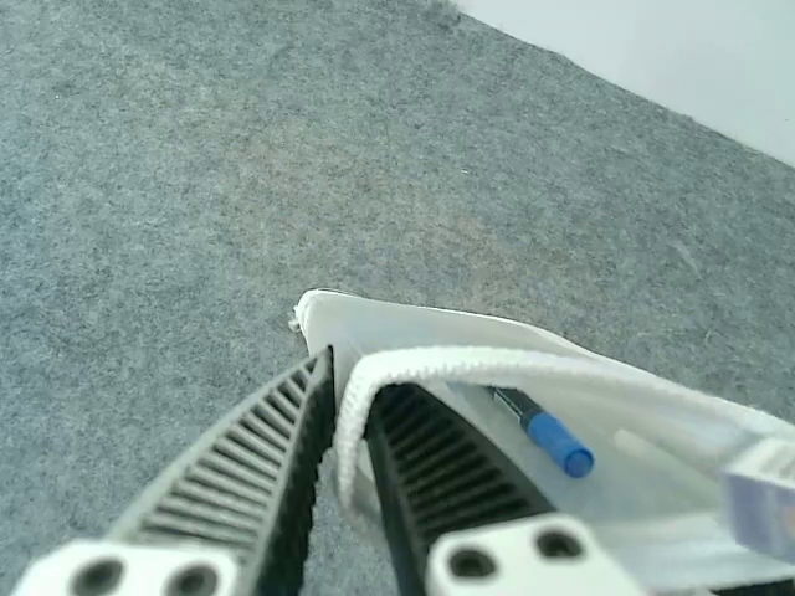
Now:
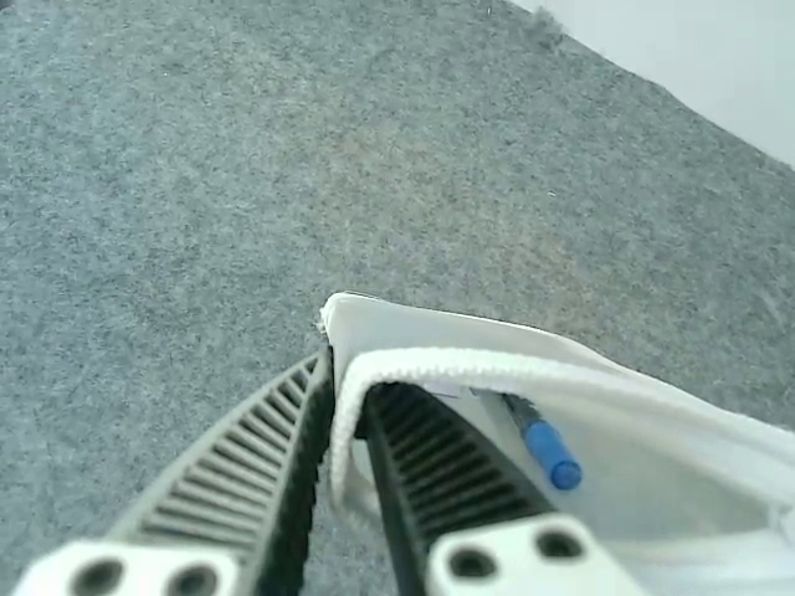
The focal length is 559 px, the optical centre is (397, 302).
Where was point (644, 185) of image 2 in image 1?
[554, 153]
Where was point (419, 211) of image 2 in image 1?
[334, 205]
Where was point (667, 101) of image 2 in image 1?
[568, 68]
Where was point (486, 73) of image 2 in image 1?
[388, 60]
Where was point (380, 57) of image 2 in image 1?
[280, 55]
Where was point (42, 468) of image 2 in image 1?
out of view
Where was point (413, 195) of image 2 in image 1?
[326, 189]
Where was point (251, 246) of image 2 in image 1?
[165, 261]
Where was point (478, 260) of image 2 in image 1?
[399, 246]
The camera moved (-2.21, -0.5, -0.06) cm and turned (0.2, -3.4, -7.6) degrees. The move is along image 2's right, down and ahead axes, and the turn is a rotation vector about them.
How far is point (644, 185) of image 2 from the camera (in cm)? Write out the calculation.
In image 1: (554, 153)
Lens distortion: small
With the camera's turn undone = (554, 153) rotated by (-0.2, 3.4, 7.6) degrees = (609, 177)
Parallax in x = 609 - 644 = -35 px
Pixels from centre = 609 - 397 = 212 px
Depth = (focal length * move right - pixels from centre * move ahead) / parallax = (559 * (-2.21) - 212 * (-0.06)) / (-35) = (-1235.39 - (-12.72)) / (-35) = -1222.67 / (-35) = 34.9 cm
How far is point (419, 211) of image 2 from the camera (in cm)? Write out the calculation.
In image 1: (334, 205)
Lens distortion: small
With the camera's turn undone = (334, 205) rotated by (-0.2, 3.4, 7.6) degrees = (381, 202)
Parallax in x = 381 - 419 = -38 px
Pixels from centre = 381 - 397 = -16 px
Depth = (focal length * move right - pixels from centre * move ahead) / parallax = (559 * (-2.21) - (-16) * (-0.06)) / (-38) = (-1235.39 - 0.96) / (-38) = -1236.35 / (-38) = 32.5 cm
